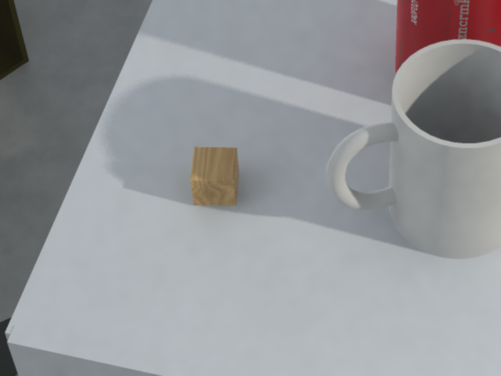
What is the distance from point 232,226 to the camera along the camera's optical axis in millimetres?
813

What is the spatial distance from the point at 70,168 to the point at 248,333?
1.683 meters

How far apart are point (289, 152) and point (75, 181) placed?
123 millimetres

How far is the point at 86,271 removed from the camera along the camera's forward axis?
0.800 m

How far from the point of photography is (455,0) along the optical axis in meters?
0.776

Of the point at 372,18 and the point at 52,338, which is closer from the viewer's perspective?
the point at 52,338

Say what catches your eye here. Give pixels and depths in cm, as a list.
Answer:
- block [214,176]: 80.5 cm

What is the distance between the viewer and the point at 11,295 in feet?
7.458

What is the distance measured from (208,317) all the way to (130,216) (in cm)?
8.2

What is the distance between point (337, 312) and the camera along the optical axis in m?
0.775

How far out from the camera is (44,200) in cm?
238.6

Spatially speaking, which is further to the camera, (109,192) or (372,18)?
(372,18)

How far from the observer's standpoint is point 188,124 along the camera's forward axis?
2.825ft

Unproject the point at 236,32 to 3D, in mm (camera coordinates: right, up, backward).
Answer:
(-8, 95, -905)

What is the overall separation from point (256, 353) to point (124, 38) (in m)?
1.884

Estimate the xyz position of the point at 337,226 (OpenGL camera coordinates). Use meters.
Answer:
(0.048, -0.021, -0.809)

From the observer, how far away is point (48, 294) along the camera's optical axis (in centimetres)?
79.2

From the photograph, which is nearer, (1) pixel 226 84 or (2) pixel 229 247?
(2) pixel 229 247
